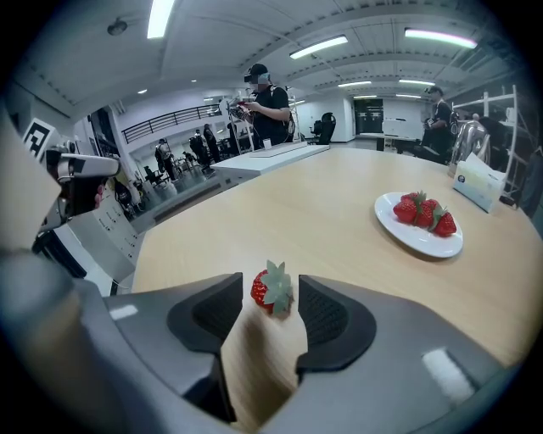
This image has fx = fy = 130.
Relative to the camera, the strawberry at [272, 292] sits at a depth of 9.4 centimeters.
Between the surface at [301, 267] and the surface at [368, 176], the one that comes first in depth is the surface at [301, 267].
The surface at [317, 269] lies at roughly 12.7 centimeters from the camera.
